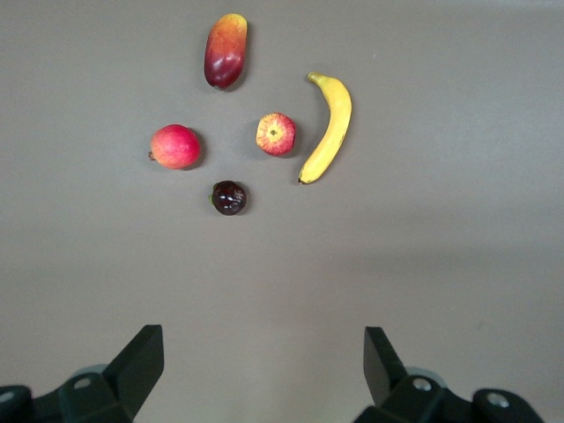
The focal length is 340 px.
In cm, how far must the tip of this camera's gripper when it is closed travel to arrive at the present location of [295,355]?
54.0

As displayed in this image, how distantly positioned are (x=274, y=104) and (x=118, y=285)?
1.502 feet

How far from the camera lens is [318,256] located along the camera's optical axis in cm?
63.5

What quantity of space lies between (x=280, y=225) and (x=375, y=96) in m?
0.284

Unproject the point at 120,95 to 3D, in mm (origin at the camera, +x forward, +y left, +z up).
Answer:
(619, 300, 218)

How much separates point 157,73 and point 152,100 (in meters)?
0.048

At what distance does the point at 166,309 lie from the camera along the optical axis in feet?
2.178

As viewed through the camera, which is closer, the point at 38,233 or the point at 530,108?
the point at 530,108

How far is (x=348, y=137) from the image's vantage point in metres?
0.607

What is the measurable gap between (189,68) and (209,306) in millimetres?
442

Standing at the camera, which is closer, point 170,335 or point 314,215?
point 314,215

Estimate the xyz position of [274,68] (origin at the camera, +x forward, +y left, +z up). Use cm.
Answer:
(60.0, 1.8, 25.9)

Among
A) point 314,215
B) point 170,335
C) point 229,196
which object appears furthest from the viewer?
point 170,335

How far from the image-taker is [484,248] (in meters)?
0.615

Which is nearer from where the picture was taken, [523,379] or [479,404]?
[479,404]

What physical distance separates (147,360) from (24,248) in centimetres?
69.7

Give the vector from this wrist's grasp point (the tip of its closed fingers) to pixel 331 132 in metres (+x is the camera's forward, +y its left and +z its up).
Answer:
(0.404, -0.088, 0.200)

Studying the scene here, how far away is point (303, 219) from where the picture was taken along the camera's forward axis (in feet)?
2.063

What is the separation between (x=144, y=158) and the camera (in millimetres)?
630

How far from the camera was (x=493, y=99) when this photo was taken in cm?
58.5

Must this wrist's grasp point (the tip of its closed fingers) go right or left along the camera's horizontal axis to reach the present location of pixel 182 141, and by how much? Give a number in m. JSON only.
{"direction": "left", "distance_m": 0.157}

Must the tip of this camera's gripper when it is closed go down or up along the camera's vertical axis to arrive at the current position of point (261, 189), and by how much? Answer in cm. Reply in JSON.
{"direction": "up", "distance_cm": 11.0}

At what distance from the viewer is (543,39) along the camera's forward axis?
0.570 metres

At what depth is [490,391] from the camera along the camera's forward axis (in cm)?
10.0

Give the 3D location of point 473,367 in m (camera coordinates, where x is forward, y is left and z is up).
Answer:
(0.643, -0.359, -0.288)

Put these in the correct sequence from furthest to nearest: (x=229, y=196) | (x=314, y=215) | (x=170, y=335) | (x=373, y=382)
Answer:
(x=170, y=335) → (x=314, y=215) → (x=229, y=196) → (x=373, y=382)

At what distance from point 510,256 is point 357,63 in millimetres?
444
